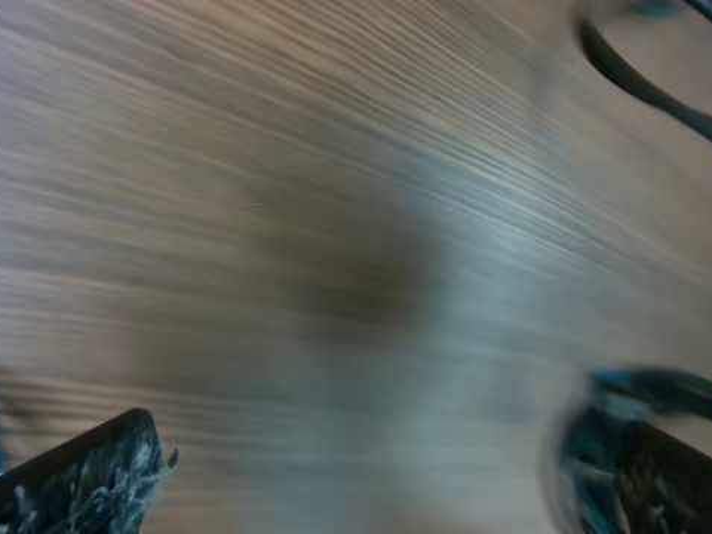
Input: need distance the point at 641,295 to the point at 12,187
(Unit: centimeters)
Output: 33.5
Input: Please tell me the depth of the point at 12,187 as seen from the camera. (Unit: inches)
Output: 5.7
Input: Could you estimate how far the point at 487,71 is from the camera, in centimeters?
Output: 19.9
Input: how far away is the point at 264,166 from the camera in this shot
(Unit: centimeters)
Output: 17.3
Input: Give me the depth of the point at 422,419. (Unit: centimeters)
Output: 25.4
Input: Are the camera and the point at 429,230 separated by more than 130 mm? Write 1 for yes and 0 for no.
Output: 1
